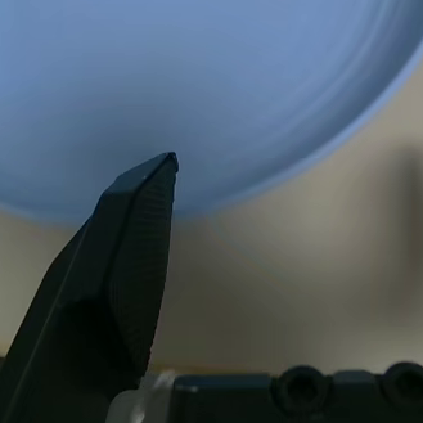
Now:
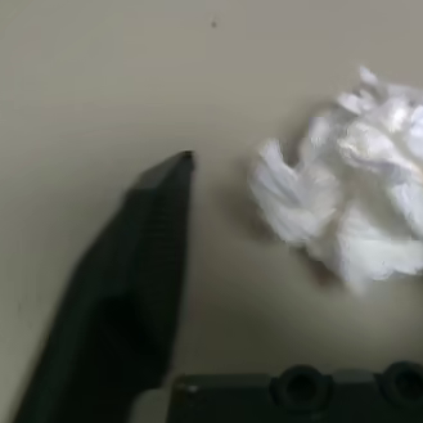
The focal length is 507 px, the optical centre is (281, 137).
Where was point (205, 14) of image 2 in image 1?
out of view
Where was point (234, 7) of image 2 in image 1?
out of view
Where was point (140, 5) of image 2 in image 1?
out of view
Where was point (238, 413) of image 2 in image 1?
on the gripper
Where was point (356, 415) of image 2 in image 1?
on the gripper
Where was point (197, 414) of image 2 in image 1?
on the gripper
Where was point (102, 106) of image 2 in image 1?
out of view
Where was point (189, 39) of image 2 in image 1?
out of view
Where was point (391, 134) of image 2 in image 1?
out of view
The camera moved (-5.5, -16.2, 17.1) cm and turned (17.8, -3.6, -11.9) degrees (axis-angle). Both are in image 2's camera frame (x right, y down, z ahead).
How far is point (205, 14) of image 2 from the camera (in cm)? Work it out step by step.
Same point in image 1: out of view, so can't triangulate
Estimated depth ≈ 16.8 cm
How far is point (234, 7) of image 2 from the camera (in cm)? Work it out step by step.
Same point in image 1: out of view, so can't triangulate
Estimated depth ≈ 16.9 cm
